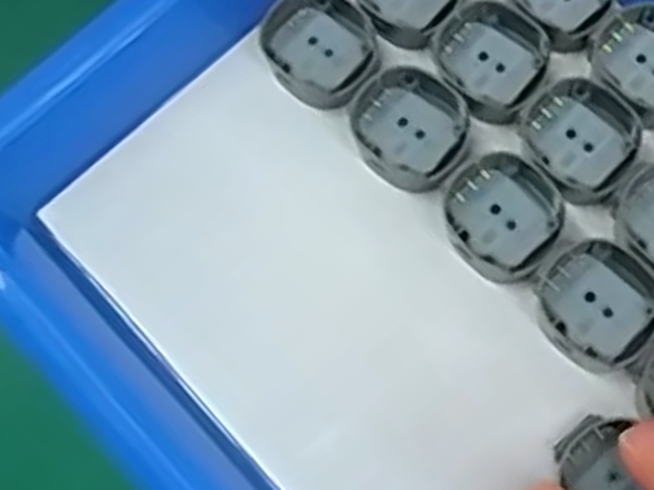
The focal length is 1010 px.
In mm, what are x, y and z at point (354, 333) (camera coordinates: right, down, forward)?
(7, 21, 246)

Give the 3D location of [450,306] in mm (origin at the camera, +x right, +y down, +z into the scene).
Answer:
(29, 15, 239)

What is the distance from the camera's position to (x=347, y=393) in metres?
0.243

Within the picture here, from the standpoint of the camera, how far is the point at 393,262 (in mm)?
244

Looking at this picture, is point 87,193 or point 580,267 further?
point 87,193

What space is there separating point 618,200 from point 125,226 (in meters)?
0.119

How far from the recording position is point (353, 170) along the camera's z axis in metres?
0.247

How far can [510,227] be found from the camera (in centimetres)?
22.8

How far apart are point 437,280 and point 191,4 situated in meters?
0.089

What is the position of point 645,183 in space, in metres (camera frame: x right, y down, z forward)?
(0.073, -0.014, 0.225)

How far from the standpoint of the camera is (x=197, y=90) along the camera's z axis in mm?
257

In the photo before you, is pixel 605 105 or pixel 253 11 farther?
pixel 253 11

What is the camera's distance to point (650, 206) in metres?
0.224

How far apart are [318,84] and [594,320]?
8.7 cm

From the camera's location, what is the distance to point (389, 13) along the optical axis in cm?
24.7

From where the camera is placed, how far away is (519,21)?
0.793 feet

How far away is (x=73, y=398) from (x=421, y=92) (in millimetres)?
108

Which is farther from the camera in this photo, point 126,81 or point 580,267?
point 126,81

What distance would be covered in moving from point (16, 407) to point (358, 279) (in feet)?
0.275

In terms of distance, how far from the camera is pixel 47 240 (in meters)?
0.255

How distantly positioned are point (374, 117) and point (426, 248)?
34 mm
